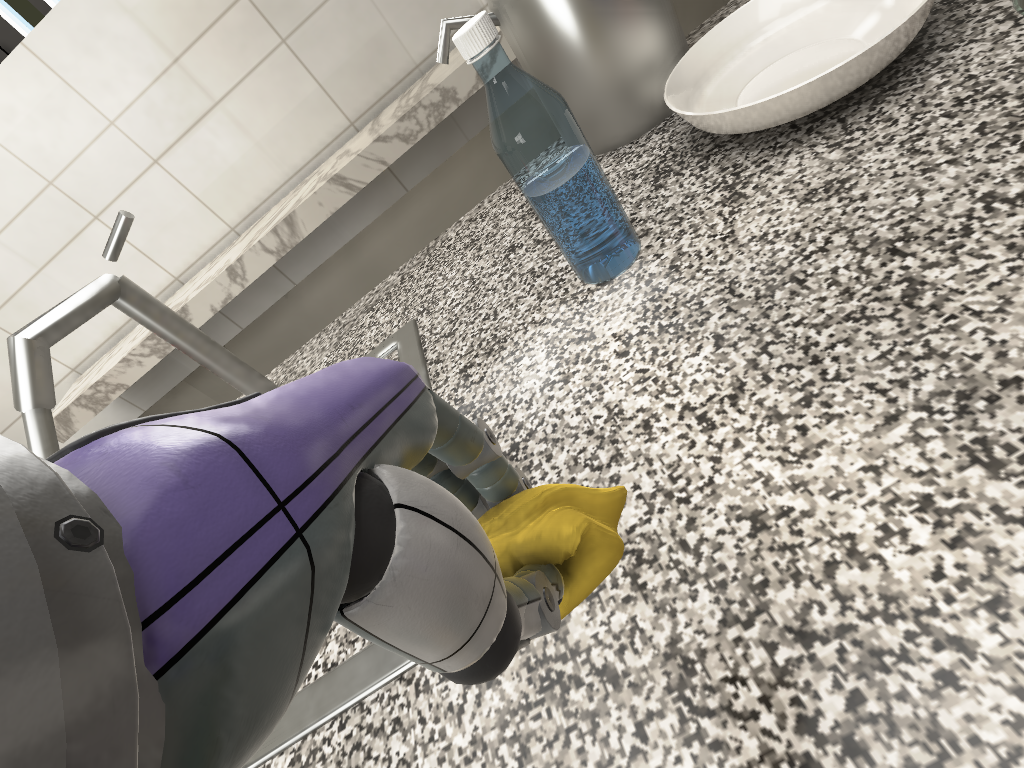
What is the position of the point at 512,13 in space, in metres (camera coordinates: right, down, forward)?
(0.001, -0.450, 0.633)

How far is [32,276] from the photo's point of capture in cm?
112.6

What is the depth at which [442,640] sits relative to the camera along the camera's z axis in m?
0.097

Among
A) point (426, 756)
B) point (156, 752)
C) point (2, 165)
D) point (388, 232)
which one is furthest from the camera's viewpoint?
point (388, 232)

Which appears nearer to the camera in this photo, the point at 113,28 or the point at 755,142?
the point at 755,142

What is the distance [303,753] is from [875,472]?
450 millimetres

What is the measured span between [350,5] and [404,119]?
10.67 inches

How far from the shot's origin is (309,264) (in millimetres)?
1260

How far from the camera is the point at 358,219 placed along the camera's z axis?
1.230 meters

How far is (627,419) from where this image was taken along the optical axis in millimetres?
423

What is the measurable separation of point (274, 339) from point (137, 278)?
1.262 feet

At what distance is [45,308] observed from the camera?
3.831ft

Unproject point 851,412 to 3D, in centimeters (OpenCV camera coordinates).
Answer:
(21.2, 1.8, 32.5)

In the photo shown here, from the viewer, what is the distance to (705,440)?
0.371m

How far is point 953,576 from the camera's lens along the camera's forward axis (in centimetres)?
25.1

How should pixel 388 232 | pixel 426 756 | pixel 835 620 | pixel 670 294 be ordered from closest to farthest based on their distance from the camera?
pixel 835 620
pixel 426 756
pixel 670 294
pixel 388 232

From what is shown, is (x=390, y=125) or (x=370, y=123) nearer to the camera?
(x=390, y=125)

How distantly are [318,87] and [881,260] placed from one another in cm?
108.4

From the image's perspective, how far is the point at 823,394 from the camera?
0.343m

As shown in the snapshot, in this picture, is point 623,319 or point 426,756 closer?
point 426,756

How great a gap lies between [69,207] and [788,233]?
1.327 m

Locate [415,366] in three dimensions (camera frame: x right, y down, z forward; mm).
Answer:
(-123, -22, 664)

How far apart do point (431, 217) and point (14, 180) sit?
0.860m
